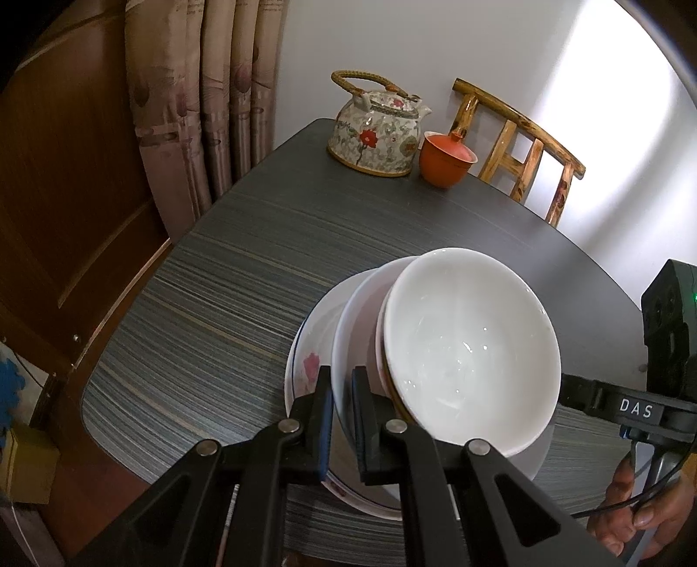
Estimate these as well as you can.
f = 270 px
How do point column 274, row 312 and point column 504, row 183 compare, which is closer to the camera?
point column 274, row 312

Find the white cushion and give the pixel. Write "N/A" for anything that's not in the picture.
N/A

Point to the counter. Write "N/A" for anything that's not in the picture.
column 261, row 262

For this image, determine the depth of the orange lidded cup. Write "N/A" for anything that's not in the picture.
approx. 322 mm

